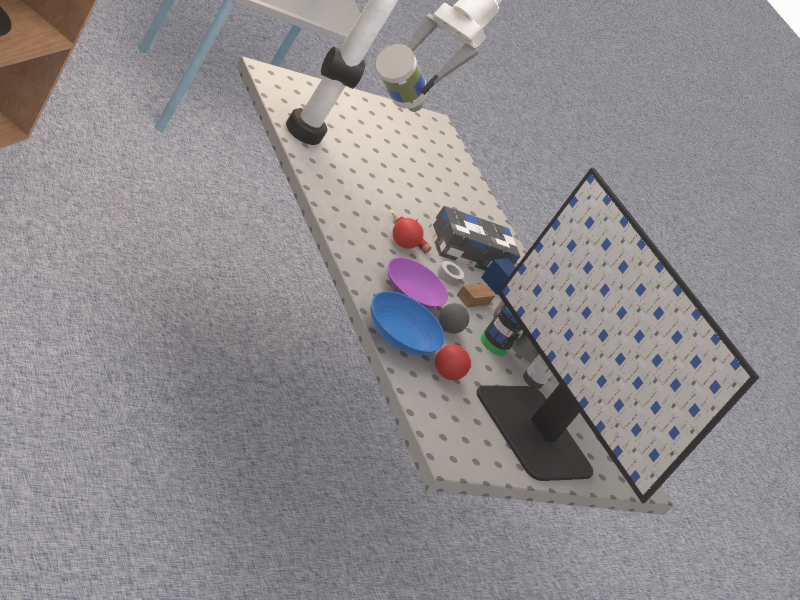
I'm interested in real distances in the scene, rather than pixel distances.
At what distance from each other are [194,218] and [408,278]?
108.0 centimetres

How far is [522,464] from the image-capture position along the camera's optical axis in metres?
2.643

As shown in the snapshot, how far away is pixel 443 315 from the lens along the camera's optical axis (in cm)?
281.9

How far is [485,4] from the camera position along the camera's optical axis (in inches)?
105.41

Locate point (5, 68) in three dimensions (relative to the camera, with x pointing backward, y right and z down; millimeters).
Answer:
(-3655, -948, -556)

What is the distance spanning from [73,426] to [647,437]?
1179mm

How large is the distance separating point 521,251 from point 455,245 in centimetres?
26.0

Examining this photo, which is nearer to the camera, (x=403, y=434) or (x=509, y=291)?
(x=403, y=434)

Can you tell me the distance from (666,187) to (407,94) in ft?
10.324

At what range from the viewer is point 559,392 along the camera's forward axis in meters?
2.708

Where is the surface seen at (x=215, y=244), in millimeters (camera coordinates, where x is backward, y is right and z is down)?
(-3793, -460, -138)

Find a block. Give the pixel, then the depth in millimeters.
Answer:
(475, 295), 2948 millimeters

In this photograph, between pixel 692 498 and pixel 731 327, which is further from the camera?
pixel 731 327

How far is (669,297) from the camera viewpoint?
2526 millimetres

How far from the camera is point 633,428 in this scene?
256.8 cm

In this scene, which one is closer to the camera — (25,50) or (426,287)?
(426,287)

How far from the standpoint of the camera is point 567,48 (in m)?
6.192

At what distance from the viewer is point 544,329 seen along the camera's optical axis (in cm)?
272.9
